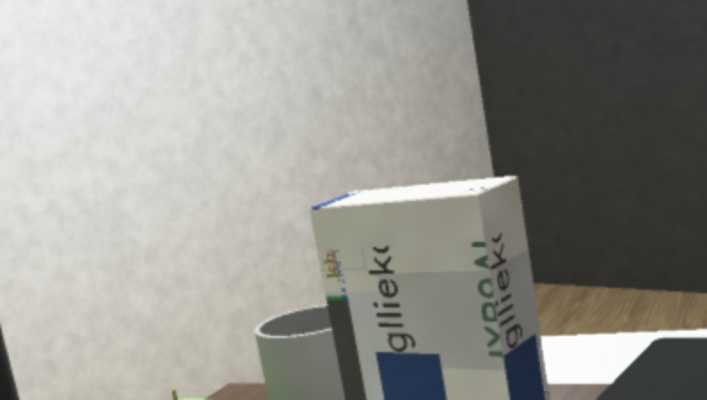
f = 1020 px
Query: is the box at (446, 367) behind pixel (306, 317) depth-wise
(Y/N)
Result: N
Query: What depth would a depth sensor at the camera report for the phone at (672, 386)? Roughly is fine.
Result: 673 millimetres
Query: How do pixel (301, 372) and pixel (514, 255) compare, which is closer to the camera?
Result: Pixel (514, 255)
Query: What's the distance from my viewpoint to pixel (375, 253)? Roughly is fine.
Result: 495 millimetres
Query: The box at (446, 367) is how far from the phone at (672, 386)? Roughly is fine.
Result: 250 millimetres
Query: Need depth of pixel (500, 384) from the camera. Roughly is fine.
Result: 471 millimetres
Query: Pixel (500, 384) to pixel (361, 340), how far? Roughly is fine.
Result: 76 millimetres
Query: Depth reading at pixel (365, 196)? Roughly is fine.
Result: 515 millimetres
